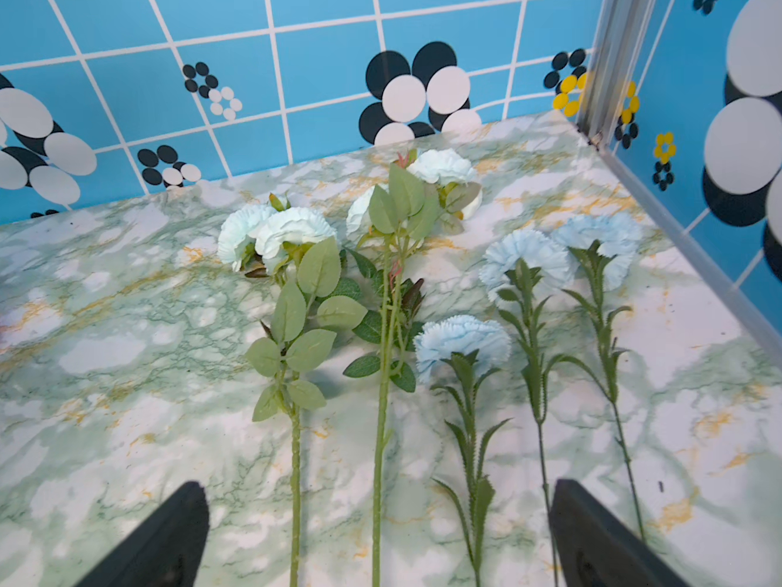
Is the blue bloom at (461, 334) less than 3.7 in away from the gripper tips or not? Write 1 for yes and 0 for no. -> 0
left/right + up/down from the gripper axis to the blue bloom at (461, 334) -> 2.5 in to the right; 2.7 in down
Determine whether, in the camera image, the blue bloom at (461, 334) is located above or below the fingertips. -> above
